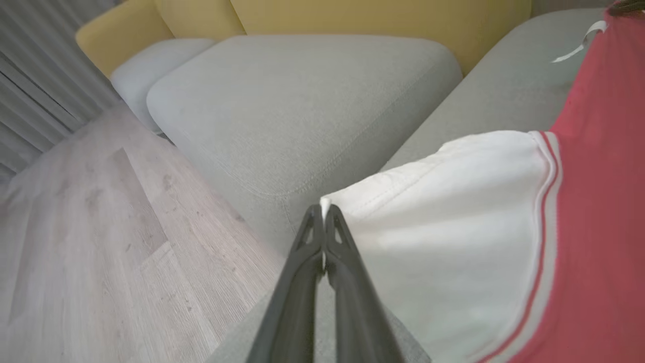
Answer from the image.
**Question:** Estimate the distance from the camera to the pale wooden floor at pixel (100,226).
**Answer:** ~1.126m

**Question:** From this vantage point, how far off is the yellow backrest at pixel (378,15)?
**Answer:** ~0.641m

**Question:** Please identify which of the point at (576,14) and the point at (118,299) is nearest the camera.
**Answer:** The point at (576,14)

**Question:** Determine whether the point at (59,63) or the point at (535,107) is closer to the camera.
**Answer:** The point at (535,107)

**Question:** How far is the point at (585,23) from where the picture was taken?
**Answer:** ~0.379m

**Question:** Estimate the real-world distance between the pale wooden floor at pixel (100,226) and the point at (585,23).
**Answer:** ~1.730m

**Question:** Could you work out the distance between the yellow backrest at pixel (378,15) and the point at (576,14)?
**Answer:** ~0.416m

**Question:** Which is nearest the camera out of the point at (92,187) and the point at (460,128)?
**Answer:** The point at (460,128)

